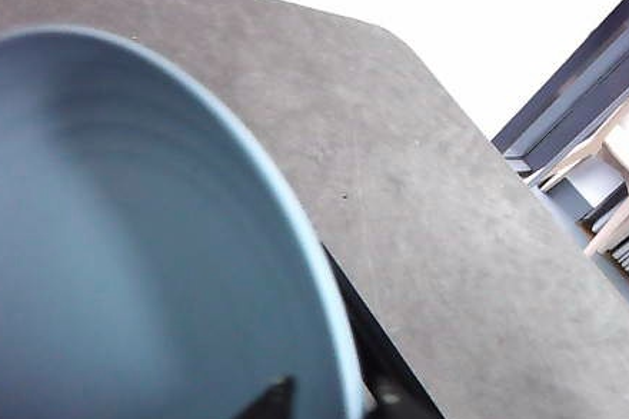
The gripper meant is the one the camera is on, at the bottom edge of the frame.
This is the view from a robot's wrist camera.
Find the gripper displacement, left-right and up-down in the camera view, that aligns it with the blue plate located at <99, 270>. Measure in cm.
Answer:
left by 5.9, then up by 1.4
